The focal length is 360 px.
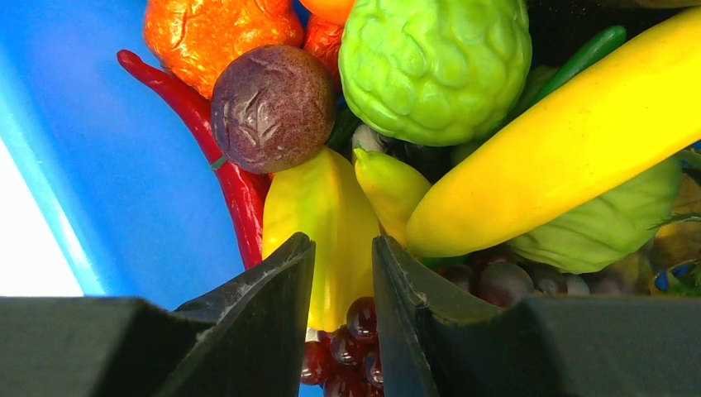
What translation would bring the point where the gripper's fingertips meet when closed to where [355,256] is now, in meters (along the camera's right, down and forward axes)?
(0.006, 0.010, 0.017)

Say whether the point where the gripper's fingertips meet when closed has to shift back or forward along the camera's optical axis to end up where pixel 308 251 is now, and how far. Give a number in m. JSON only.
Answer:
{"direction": "back", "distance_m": 0.023}

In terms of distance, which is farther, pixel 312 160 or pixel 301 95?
pixel 312 160

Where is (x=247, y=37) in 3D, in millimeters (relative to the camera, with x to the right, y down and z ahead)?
(-49, -78, 174)

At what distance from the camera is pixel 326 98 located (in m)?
0.160

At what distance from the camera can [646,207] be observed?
0.134 m

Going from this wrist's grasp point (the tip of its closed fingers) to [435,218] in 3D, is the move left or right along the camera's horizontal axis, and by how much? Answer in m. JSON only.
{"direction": "right", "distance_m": 0.035}

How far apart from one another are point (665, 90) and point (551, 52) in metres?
0.047

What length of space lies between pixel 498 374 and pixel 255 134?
0.136 metres

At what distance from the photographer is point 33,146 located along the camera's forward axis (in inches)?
4.89

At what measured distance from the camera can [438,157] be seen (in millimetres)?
167

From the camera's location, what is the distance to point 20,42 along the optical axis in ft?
0.413

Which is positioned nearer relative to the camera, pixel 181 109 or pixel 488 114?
pixel 488 114

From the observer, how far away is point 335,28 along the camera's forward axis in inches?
7.28

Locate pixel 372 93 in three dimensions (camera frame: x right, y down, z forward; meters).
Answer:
(0.009, -0.037, 0.128)

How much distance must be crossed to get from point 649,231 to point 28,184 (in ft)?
0.779

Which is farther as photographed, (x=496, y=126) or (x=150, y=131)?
(x=150, y=131)

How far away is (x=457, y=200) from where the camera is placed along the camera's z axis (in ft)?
0.413

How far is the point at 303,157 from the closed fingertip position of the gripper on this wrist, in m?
0.045

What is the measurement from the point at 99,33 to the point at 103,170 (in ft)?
0.216

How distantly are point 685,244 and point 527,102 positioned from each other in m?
0.106

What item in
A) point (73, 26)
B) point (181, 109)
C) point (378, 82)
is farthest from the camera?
point (181, 109)

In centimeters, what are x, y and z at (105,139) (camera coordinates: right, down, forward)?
(-10.0, -2.4, 14.6)

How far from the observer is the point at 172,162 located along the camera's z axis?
0.178 meters

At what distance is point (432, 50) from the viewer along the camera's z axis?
113mm

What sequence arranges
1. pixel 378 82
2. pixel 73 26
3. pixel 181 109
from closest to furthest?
pixel 378 82, pixel 73 26, pixel 181 109

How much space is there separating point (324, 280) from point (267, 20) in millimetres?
128
